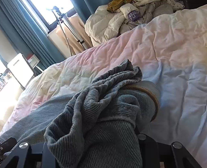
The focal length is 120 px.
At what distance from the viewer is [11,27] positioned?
144.8 cm

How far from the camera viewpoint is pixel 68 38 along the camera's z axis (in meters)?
1.40

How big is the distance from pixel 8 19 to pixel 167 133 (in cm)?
235.2

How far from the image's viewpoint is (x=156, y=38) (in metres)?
0.41

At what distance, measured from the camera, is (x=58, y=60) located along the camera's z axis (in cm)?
182.4

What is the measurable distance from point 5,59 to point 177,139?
7.404 feet

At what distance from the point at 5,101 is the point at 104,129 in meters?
1.59

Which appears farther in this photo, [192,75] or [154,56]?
[154,56]

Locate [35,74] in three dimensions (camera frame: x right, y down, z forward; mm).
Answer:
(-914, -127, 1459)

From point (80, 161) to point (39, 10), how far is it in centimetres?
207.1

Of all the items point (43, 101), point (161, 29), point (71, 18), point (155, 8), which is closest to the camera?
point (161, 29)

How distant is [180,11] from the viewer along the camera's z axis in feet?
1.38

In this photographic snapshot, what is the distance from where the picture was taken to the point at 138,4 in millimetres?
849

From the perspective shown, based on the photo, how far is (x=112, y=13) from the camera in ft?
3.55

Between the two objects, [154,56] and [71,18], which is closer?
[154,56]

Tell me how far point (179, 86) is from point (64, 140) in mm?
288

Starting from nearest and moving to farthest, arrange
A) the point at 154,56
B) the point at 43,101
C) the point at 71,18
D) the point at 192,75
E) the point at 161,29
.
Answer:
1. the point at 192,75
2. the point at 154,56
3. the point at 161,29
4. the point at 43,101
5. the point at 71,18

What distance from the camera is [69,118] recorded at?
8.1 centimetres

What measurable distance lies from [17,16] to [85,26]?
120.6cm

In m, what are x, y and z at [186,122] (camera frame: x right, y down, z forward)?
(0.165, 0.078, 0.192)

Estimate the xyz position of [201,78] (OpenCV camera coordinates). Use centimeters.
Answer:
(24.5, -1.3, 23.2)

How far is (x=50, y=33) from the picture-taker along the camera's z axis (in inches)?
63.51

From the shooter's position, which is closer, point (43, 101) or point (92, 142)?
point (92, 142)
